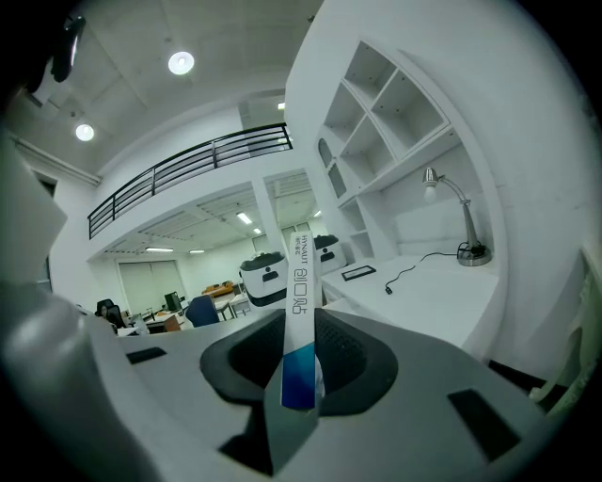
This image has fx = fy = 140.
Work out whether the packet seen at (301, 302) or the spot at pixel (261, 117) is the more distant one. The spot at pixel (261, 117).
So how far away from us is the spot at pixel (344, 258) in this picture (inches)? 60.9 inches.
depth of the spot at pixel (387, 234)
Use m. 0.897 meters.
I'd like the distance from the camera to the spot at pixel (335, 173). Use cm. 101.9 centimeters.
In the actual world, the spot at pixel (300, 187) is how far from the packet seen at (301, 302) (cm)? 368.8 centimeters.
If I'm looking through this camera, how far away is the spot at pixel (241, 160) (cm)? 219.9 centimeters.
